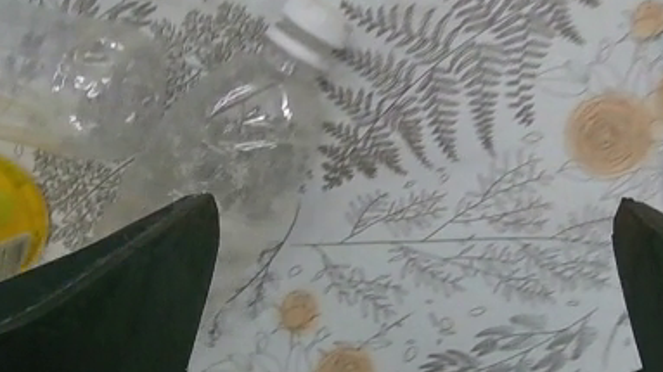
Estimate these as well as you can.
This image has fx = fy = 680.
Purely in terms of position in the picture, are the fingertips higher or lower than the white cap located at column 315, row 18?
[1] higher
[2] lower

2

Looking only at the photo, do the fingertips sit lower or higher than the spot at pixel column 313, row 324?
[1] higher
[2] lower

1

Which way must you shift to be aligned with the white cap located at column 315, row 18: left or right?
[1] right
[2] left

2

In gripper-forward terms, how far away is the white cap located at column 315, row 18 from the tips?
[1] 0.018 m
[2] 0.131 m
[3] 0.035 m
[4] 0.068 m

2

